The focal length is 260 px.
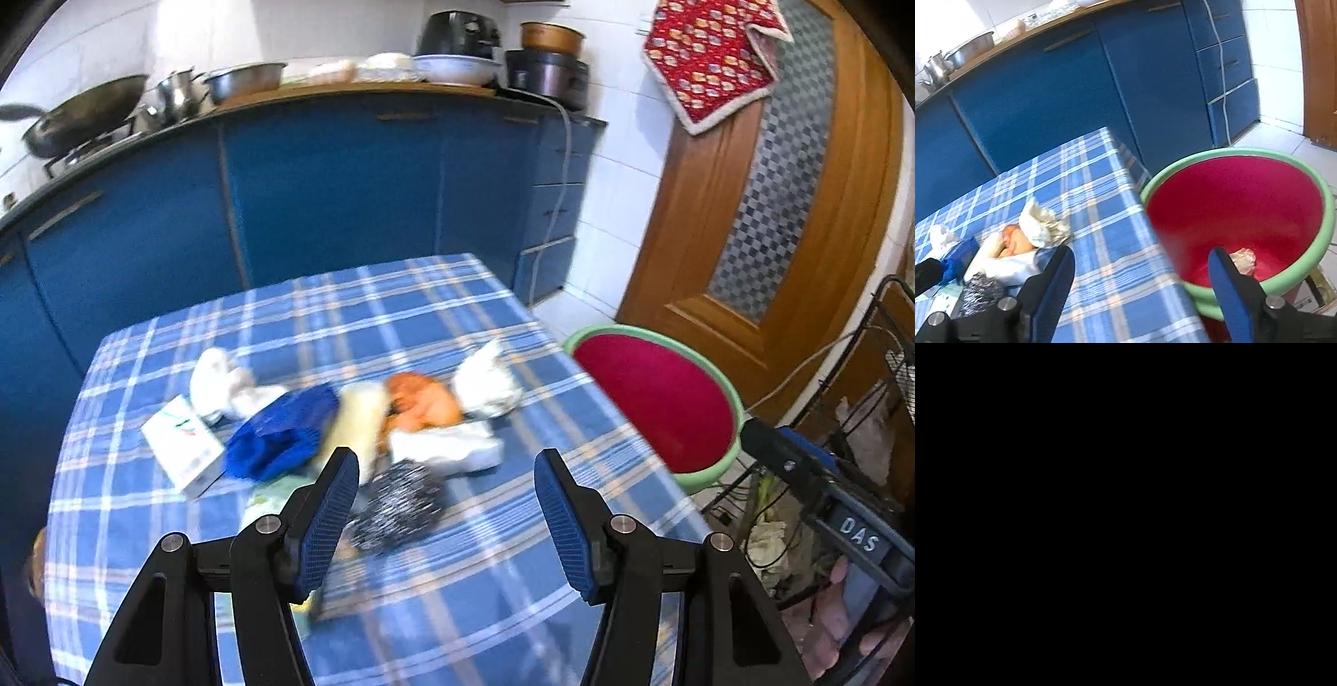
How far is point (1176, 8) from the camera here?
83.1cm

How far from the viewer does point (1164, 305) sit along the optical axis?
0.195 meters

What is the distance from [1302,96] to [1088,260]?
1251mm

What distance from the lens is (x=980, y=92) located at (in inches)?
24.31

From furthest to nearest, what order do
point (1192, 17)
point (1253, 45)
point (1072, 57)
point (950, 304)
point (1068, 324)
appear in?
point (1253, 45), point (1192, 17), point (1072, 57), point (950, 304), point (1068, 324)

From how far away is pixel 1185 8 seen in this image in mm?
849

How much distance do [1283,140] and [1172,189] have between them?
1.068 metres

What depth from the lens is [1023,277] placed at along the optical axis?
251 mm

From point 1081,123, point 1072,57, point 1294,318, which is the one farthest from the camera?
point 1081,123

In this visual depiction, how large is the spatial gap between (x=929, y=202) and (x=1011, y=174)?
372mm

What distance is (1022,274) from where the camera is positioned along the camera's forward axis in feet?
0.821

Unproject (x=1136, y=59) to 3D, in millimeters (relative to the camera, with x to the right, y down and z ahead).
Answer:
(31, -379, 835)

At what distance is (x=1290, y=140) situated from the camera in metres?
1.124

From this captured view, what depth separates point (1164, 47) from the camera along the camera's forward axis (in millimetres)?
870

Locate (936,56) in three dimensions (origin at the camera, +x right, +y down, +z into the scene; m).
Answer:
(-0.774, -0.473, 0.787)

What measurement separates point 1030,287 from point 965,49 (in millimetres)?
965

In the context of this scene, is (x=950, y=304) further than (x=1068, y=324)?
Yes

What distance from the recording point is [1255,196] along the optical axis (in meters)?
0.389

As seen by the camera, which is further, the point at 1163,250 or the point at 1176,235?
the point at 1176,235

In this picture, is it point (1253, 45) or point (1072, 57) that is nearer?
point (1072, 57)

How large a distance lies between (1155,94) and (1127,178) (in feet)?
2.099

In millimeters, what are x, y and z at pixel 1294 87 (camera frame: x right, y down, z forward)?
(803, -415, 1040)

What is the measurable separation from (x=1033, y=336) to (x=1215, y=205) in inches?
15.74
